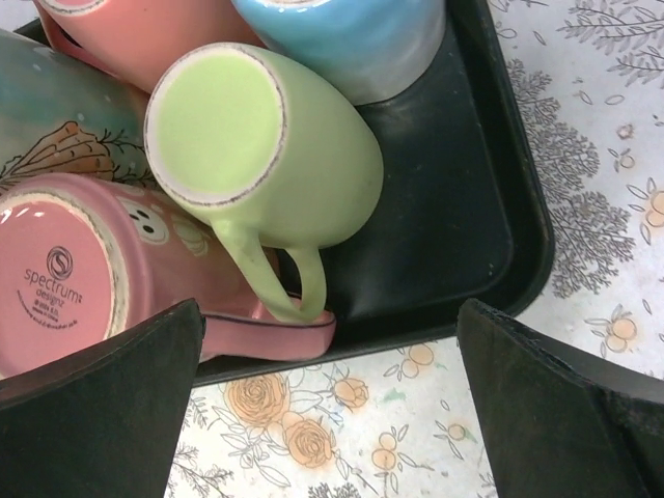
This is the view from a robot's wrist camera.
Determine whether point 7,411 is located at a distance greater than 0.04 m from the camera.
yes
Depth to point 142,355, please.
0.102 m
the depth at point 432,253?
0.231 m
